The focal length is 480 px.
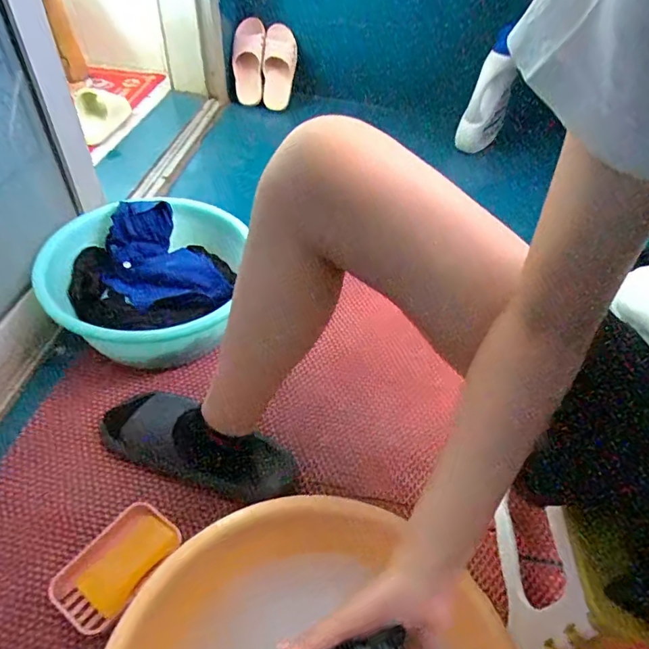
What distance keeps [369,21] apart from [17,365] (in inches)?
45.48

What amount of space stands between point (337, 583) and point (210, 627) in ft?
0.450

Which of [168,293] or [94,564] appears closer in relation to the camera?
[94,564]

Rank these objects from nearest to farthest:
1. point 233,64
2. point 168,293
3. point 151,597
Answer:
point 151,597
point 168,293
point 233,64

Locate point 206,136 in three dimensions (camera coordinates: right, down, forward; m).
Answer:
(-0.298, -0.475, 1.215)

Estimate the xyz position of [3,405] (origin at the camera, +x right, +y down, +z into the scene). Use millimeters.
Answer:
(-437, 111, 654)

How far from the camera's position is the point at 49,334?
689mm

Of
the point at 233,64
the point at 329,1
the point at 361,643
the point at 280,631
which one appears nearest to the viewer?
the point at 361,643

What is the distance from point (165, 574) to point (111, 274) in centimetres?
46.8

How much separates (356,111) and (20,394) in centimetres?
111.7

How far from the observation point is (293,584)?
0.512 metres

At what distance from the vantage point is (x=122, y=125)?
1147 mm

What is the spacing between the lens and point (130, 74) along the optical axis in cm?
129.9

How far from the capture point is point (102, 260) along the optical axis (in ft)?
2.529

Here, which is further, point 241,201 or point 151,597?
point 241,201

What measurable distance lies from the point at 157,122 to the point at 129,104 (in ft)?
0.345

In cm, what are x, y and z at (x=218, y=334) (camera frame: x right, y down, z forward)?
(-15.1, 1.5, 68.2)

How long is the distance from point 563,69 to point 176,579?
510 mm

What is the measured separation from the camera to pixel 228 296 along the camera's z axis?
2.703 ft

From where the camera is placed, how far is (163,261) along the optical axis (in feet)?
2.576

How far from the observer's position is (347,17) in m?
1.187

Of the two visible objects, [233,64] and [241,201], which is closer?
[233,64]

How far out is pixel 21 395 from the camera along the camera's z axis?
0.671 m
